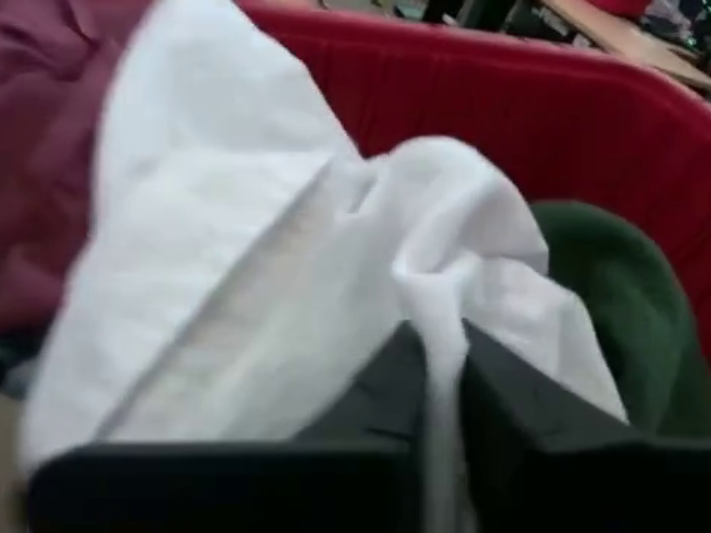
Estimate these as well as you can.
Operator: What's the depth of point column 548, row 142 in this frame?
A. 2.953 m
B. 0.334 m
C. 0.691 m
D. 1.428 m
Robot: B
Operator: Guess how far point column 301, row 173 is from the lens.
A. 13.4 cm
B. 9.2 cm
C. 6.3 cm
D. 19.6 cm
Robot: A
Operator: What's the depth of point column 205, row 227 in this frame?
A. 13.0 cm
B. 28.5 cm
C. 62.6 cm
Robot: A
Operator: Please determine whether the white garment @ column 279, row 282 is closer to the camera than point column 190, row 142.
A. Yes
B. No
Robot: A
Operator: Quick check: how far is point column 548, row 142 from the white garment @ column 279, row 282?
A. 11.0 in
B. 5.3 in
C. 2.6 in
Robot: A
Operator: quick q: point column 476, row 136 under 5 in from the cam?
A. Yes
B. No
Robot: B
